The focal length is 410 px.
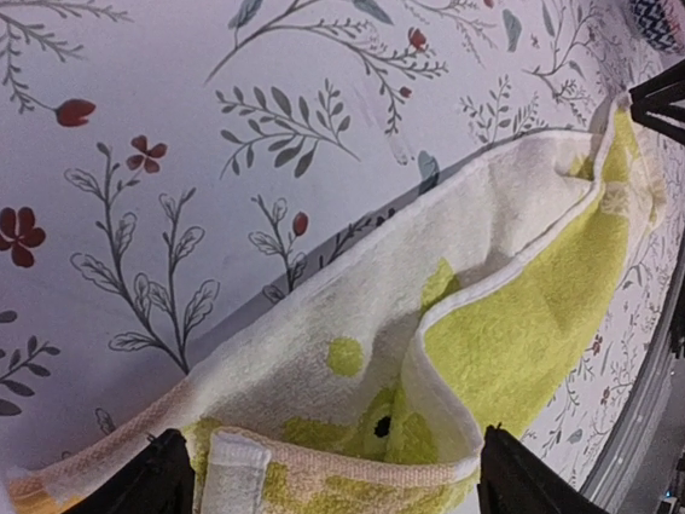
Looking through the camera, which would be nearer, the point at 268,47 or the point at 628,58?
the point at 268,47

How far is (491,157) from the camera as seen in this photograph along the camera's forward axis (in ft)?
0.619

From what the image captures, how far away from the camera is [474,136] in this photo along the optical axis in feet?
0.612

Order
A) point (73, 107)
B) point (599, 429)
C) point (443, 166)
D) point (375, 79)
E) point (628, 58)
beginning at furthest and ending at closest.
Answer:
point (628, 58) > point (599, 429) > point (443, 166) > point (375, 79) > point (73, 107)

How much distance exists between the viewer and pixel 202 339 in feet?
0.400

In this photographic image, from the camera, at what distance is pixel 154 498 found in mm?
72

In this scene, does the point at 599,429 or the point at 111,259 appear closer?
the point at 111,259

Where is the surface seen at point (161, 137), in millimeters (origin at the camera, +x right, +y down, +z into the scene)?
(-55, -36, 113)

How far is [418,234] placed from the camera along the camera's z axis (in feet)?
0.534

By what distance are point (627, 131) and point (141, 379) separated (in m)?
0.389

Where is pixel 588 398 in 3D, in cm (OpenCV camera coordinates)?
(19.3, 11.2, 27.2)

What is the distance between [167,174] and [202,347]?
0.054m

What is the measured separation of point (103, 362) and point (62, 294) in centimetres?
2.3

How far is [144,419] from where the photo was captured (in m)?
0.106

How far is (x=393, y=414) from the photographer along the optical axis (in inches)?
6.23

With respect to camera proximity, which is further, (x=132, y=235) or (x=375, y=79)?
(x=375, y=79)

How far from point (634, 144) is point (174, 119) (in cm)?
36.9

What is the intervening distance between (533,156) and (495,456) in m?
0.165

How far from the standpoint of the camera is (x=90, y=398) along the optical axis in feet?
0.336

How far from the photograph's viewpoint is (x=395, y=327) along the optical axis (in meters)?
0.159

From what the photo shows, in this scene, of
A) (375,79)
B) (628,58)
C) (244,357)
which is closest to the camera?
(244,357)

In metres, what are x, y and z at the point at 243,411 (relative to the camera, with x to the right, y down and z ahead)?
(-0.032, 0.051, 0.126)

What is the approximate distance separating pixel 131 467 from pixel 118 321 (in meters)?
0.050
